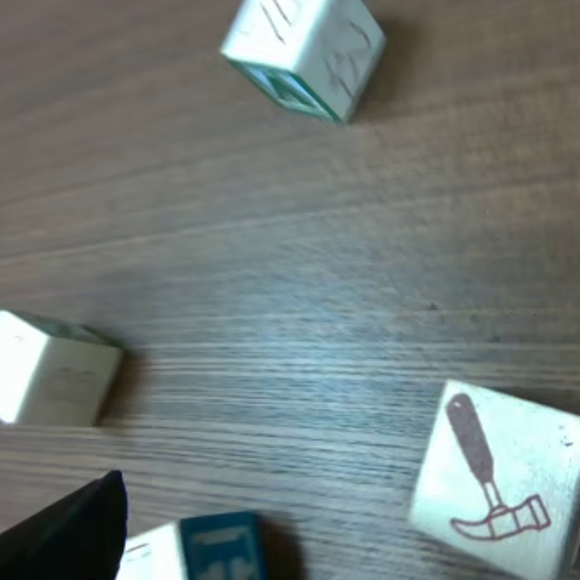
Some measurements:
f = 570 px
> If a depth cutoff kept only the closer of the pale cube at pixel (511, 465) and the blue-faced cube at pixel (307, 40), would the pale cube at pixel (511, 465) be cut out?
no
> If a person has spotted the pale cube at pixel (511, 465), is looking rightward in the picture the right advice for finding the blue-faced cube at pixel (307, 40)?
no
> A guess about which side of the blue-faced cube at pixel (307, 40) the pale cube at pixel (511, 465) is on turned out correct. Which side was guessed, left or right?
right
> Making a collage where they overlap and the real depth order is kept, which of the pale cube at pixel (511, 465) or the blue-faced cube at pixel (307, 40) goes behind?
the blue-faced cube
